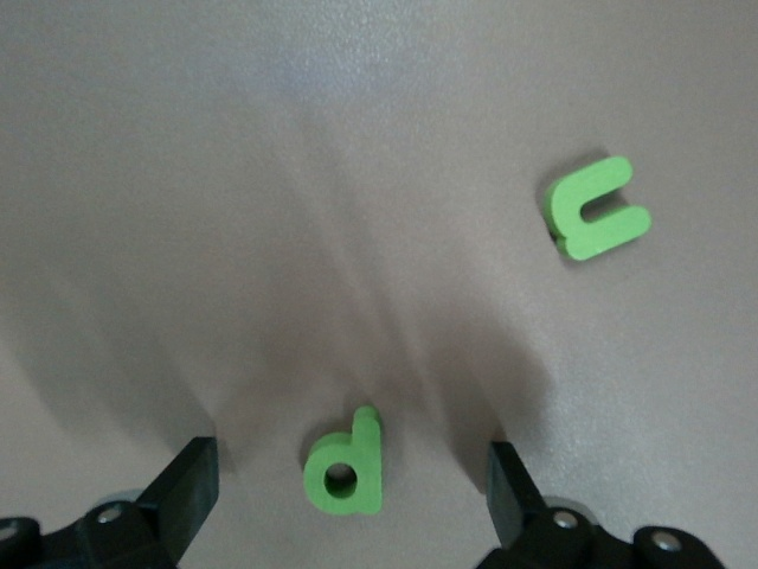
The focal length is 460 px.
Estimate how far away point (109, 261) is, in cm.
14.0
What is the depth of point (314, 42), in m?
0.13
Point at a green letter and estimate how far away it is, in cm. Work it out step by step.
Location: (359, 449)
Opposite edges: (306, 461), (380, 460)
Size in the image = sqrt((380 - 306)**2 + (461 - 460)**2) = 74 px
True size ~ 2.3 cm
Distance = focal length * true size / size in the image = 460 * 2.3 / 74 = 14.3 cm
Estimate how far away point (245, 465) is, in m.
0.15
